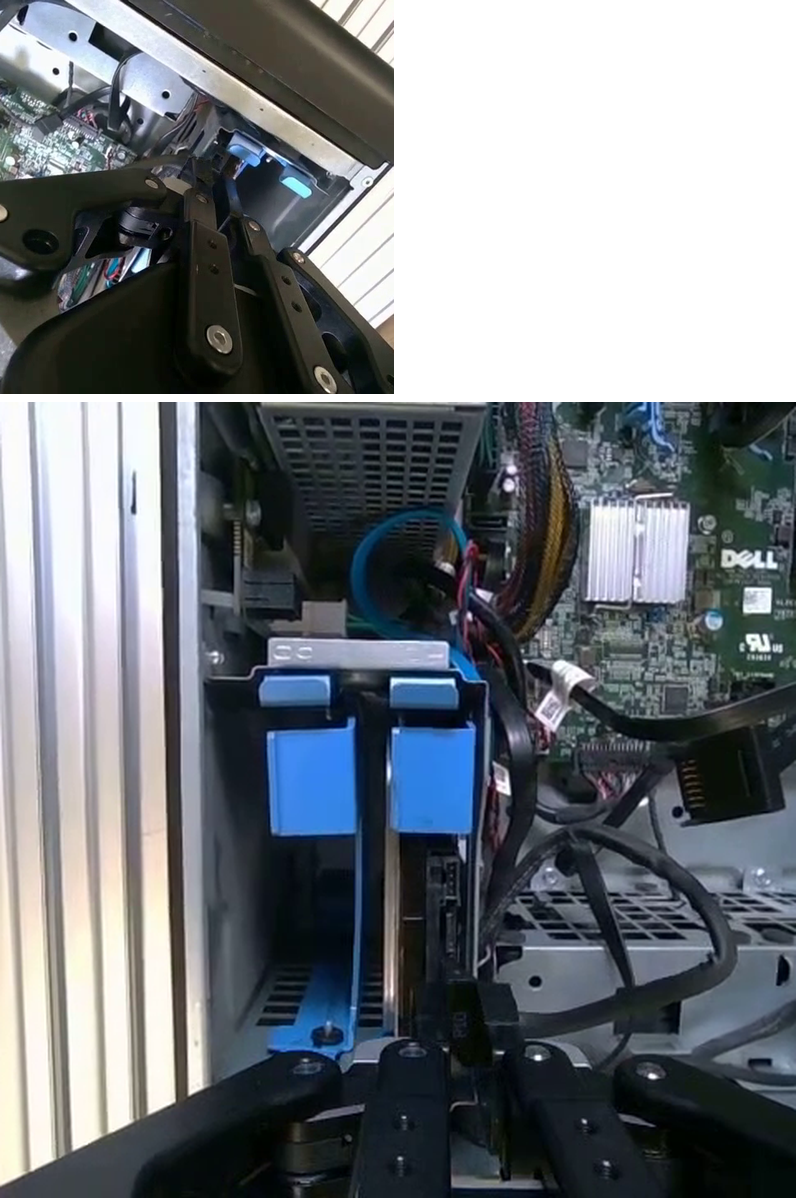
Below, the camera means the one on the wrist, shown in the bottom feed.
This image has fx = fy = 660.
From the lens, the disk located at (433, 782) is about 16.2 cm away.
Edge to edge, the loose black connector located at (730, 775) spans 1.4 cm.
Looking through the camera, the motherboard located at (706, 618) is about 29.0 cm away.
